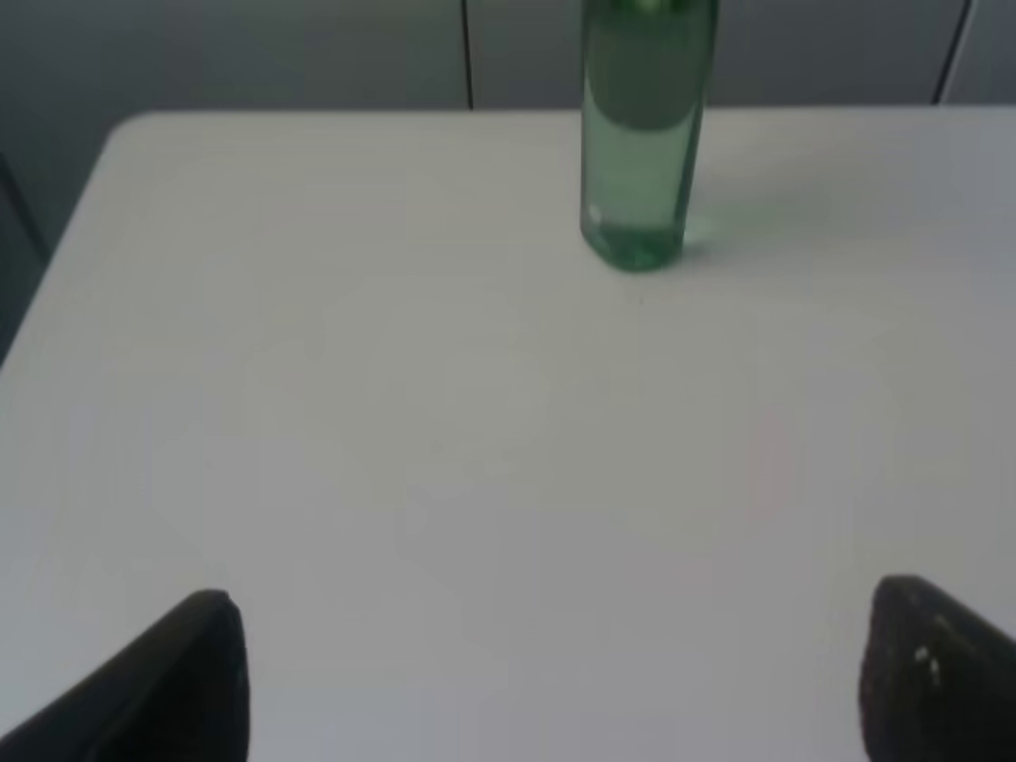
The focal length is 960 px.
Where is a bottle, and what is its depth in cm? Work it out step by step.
Pixel: (646, 48)
Edge pixels: (583, 135), (698, 135)
Apparent span = 698 - 583 = 115 px
Real span ~ 6.1 cm
Depth = focal length * real span / apparent span = 960 * 6.1 / 115 = 50.9 cm
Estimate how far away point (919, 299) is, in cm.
56.9
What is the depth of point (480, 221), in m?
0.61
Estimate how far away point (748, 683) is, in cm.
41.3
